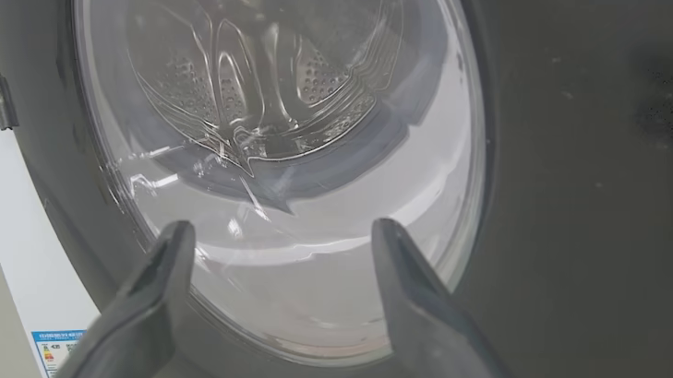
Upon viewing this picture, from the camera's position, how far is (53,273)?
18.74 inches

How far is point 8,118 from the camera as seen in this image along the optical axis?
0.346 meters

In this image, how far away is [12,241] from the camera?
1.467 feet

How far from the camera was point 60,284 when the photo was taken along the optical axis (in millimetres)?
484

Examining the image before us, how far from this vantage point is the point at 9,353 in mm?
645

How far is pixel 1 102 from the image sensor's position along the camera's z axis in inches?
13.48
